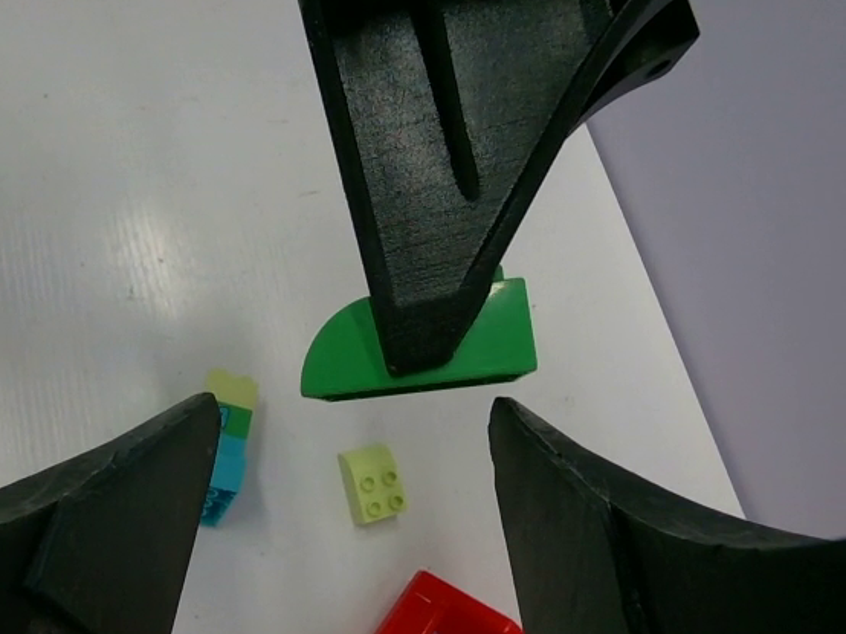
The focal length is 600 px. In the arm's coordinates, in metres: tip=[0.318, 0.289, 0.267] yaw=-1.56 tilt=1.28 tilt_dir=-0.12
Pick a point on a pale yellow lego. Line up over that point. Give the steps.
Pale yellow lego: pixel (374, 483)
Going straight down, the gripper lands at: (351, 408)
Offset right in the picture ≈ 0.097 m
Offset up in the picture ≈ 0.015 m (as if seen from straight overhead; perspective puts the point's pixel below the landing spot)
Picture right, in the arm's axes = (cos(yaw), sin(yaw)) = (cos(-1.56), sin(-1.56)) = (0.011, -1.000)
Picture up, in the arm's axes = (-sin(yaw), cos(yaw)) = (1.000, 0.011)
Move = offset right × picture right + offset up × picture up = 0.097 × (0.011, -1.000) + 0.015 × (1.000, 0.011) = (0.016, -0.097) m
Target = tip + move = (0.318, 0.289) + (0.016, -0.097) = (0.334, 0.192) m
Length of the move = √(0.016² + (-0.097)²) = 0.098 m
Already lined up (within 0.02 m)? 0.098 ≥ 0.02, so no
